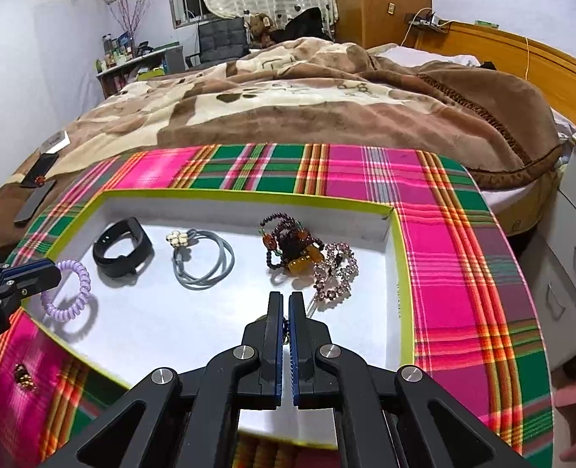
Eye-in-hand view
The point at [490, 242]: more than 0.3 meters from the lens or not?
[A] No
[B] Yes
A
depth of the point at [247, 300]
[A] 0.05 meters
[B] 0.16 meters
[C] 0.09 meters
[D] 0.03 meters
B
Work out how far the point at [324, 64] is from the point at [118, 243].
[A] 2.14 meters
[B] 1.06 meters
B
Estimate the real-world distance between the point at [242, 61] and the point at [102, 327].
[A] 2.57 meters
[B] 1.26 meters
[C] 0.62 meters
B
I'd like to know the distance between the point at [247, 300] and the point at [223, 187].
[A] 0.09 meters
[B] 0.22 meters
[C] 0.14 meters
[D] 0.36 meters
C
Which is the far one, the point at [102, 327] or the point at [118, 243]?
[A] the point at [118, 243]
[B] the point at [102, 327]
A
Give me the depth of the point at [242, 61].
[A] 1.04 meters
[B] 2.05 meters
A
